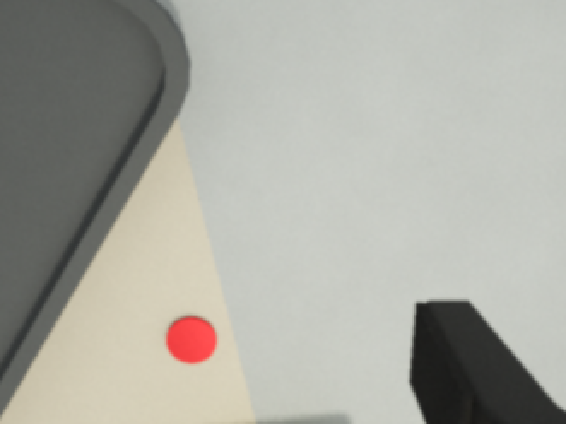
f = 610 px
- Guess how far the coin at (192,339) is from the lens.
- approx. 23.2 centimeters
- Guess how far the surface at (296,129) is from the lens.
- approx. 21.0 centimeters
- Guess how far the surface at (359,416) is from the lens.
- approx. 24.9 centimeters
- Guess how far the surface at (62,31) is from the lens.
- approx. 19.3 centimeters
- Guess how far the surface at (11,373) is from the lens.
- approx. 22.2 centimeters
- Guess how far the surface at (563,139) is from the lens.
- approx. 21.5 centimeters
